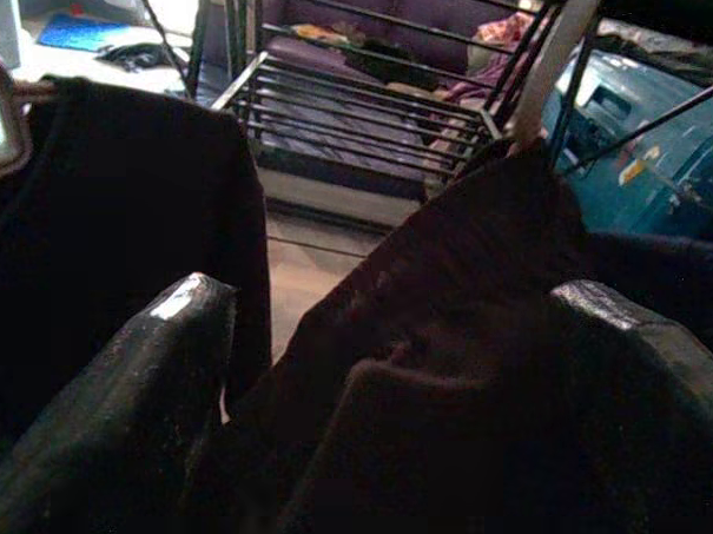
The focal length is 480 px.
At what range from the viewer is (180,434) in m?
0.07

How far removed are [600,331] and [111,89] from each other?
0.807ft

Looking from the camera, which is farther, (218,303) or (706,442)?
(218,303)

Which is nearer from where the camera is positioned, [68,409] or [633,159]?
[68,409]

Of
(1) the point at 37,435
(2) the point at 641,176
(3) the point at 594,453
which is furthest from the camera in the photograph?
(2) the point at 641,176

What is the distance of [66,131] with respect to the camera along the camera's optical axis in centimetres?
22.1

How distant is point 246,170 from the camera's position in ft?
0.97

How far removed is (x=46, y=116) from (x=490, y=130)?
82.0 centimetres

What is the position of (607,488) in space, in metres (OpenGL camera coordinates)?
(0.043, -0.038, -0.082)

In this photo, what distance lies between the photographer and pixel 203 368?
0.259 ft

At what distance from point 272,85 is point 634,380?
0.93m

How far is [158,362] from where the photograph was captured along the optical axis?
2.57 inches

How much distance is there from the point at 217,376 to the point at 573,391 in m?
0.07

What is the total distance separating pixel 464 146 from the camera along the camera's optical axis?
3.202 feet

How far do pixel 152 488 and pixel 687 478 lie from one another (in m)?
0.07

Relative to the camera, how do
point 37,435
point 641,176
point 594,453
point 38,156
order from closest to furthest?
point 37,435
point 594,453
point 38,156
point 641,176

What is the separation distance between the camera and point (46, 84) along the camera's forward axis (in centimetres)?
20.8

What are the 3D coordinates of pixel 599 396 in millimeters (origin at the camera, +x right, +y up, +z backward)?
(43, -23, -83)

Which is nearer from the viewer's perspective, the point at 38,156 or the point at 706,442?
the point at 706,442

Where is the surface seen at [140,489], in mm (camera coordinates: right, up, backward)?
(-28, -29, -62)

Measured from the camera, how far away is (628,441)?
75 mm

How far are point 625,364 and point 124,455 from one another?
7.4 cm

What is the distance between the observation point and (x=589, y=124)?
2.476 feet
